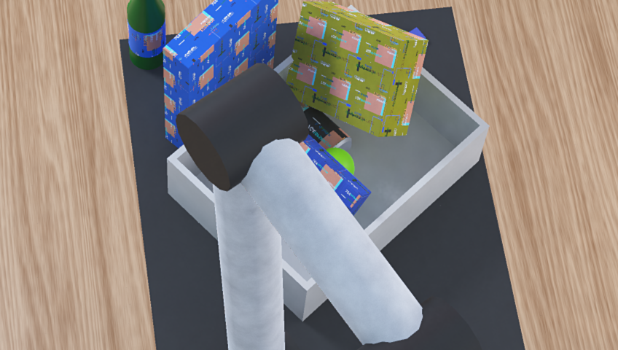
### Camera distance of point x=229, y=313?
approx. 7.9 ft

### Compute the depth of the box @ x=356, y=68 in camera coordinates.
approx. 9.0 ft

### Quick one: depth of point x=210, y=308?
approx. 9.1 ft

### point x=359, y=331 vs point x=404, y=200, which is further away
point x=404, y=200

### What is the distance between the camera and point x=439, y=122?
approx. 9.6 ft

